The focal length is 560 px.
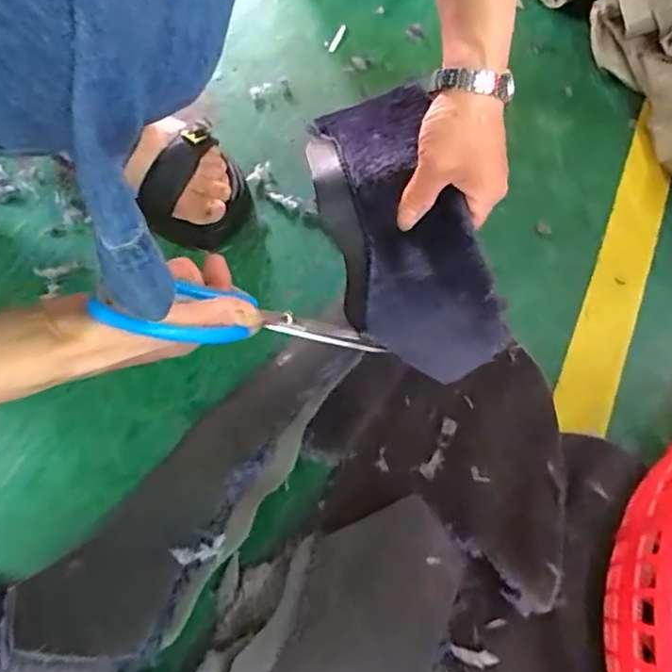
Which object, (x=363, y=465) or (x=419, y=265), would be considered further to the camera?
(x=363, y=465)

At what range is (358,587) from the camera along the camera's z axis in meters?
0.391

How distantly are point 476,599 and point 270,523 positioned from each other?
6.05 inches

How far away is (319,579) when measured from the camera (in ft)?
1.308

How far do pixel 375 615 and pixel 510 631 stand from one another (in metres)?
0.091

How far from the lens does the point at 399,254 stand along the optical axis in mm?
371

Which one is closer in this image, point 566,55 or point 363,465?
point 363,465

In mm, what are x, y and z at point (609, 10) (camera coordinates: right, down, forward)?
(298, -353, 532)

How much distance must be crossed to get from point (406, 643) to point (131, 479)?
22.1 cm

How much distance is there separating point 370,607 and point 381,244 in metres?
0.233

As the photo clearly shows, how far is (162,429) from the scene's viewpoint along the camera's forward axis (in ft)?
1.507

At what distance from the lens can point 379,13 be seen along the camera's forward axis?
1.986ft

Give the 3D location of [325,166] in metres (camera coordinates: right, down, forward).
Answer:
(-0.006, -0.124, 0.383)

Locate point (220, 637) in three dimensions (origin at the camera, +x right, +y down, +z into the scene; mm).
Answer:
(-75, 198, 423)

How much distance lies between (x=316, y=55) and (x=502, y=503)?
48.3 cm

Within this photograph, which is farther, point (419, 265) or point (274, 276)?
point (274, 276)

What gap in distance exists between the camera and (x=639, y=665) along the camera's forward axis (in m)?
0.336

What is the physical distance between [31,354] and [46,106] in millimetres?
156

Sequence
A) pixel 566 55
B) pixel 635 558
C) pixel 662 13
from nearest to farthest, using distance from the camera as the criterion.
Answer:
pixel 635 558 → pixel 662 13 → pixel 566 55

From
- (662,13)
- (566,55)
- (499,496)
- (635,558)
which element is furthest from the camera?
(566,55)

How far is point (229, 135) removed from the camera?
1.775ft

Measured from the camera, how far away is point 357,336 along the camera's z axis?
39.1 cm

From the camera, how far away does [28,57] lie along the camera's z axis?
0.155 m
